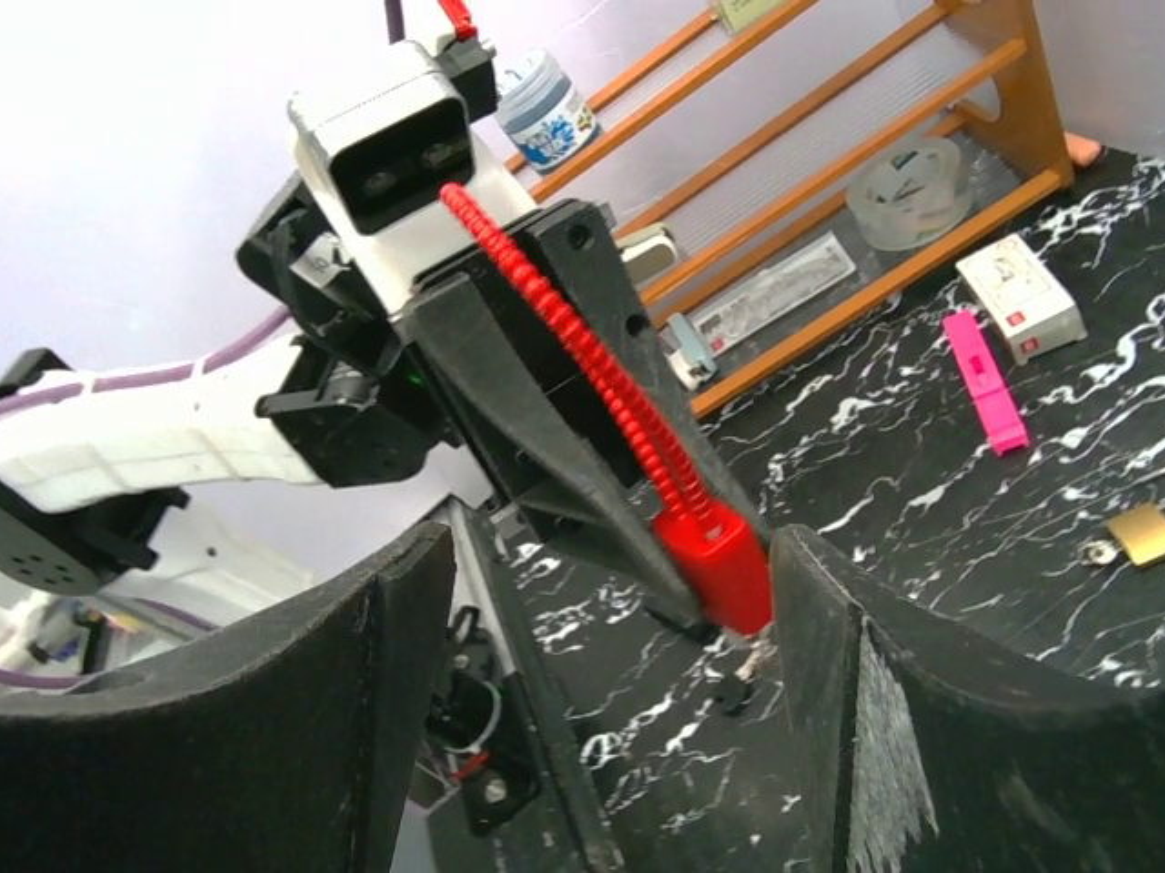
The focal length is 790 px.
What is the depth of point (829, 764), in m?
0.105
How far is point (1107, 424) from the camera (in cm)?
56.2
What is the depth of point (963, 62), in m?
0.721
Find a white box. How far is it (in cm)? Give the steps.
Pixel: (1025, 301)
Opposite edges: (992, 317), (1054, 279)
Size in the image = sqrt((1054 - 992)**2 + (317 - 279)**2) = 73 px
Physical size ~ 5.5 cm
Depth = focal length * physical size / size in the image = 790 * 5.5 / 73 = 59.5 cm
